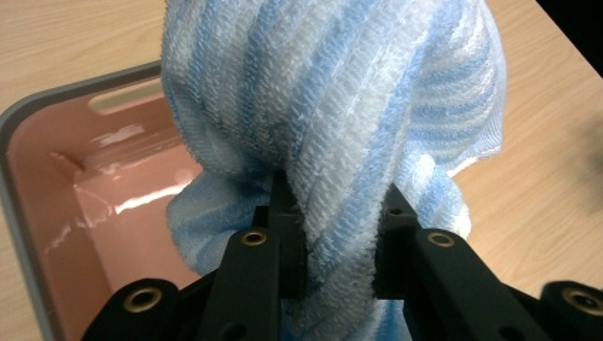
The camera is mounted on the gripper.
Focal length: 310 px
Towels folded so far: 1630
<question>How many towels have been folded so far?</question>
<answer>So far, 1630 towels have been folded.</answer>
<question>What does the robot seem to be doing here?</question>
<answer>It seems to be picking up or moving a striped towel.</answer>
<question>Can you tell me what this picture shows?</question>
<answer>A black gripper is holding a blue and white striped cloth above a wood-grain table, with a pink, grey-rimmed tray beside it.</answer>
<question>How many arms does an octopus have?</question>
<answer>An octopus has eight arms.</answer>
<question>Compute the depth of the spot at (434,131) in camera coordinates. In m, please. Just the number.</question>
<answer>0.118</answer>
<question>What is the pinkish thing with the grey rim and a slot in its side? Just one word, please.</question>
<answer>Tray</answer>
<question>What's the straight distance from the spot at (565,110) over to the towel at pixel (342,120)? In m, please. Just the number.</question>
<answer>0.526</answer>
